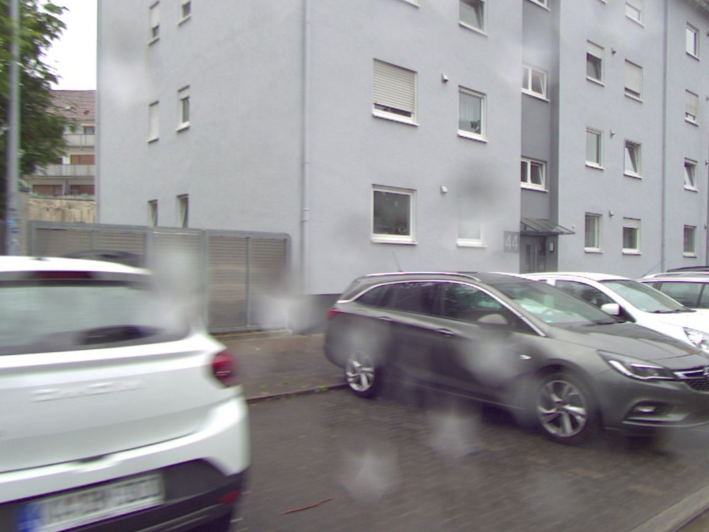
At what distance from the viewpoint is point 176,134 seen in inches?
639

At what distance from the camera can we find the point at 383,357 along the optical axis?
712 cm

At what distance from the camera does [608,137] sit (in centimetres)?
2079

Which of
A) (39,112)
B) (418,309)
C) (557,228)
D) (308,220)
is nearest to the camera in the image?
(418,309)

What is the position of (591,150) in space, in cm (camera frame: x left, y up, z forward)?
(-848, 398, 2184)

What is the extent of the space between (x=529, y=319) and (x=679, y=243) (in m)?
22.4

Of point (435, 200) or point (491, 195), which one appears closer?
point (435, 200)

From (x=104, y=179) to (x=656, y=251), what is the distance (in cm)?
2031

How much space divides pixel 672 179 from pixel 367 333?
21406 mm

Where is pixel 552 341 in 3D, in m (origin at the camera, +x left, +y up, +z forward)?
(-1.79, -0.66, 5.51)

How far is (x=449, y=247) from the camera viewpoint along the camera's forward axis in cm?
1530

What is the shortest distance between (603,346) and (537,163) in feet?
49.9

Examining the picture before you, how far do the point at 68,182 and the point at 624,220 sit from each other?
51.4 m

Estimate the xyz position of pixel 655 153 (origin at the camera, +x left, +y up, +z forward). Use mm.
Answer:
(-11441, 4106, 23198)

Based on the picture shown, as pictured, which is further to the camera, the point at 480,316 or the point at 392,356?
the point at 392,356

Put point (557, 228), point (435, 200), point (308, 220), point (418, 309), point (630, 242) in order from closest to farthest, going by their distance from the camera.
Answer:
1. point (418, 309)
2. point (308, 220)
3. point (435, 200)
4. point (557, 228)
5. point (630, 242)

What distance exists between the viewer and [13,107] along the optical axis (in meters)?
8.54

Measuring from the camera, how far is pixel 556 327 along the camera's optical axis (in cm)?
553

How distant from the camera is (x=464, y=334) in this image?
623 centimetres

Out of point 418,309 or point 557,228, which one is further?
point 557,228

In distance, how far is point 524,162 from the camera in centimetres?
1970

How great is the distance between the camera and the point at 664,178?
2375 cm

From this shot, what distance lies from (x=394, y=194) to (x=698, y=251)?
18189mm
